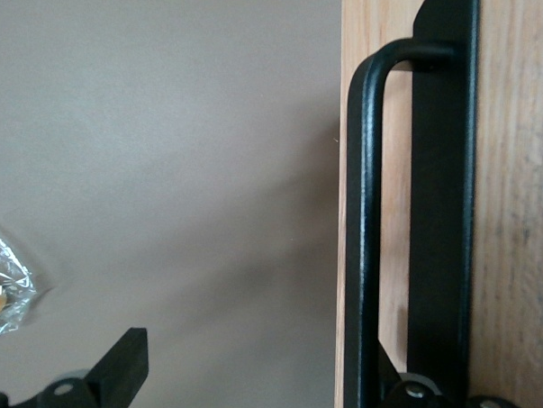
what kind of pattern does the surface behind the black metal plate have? streaky wood grain
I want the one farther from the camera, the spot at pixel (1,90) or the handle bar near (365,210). the spot at pixel (1,90)
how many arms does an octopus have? an octopus has eight arms.
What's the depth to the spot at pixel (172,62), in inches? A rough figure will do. 13 in
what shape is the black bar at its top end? curved, like a rounded bend
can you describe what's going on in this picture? a black metal handle on a long backplate is mounted on a light wooden surface on the right. the left side is mostly a plain greyish surface with a soft shadow, and a bit of clear crinkly plastic shows at the left edge. dark gripper parts poke in along the bottom.
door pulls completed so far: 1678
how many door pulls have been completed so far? 1678 door pulls have been completed so far.
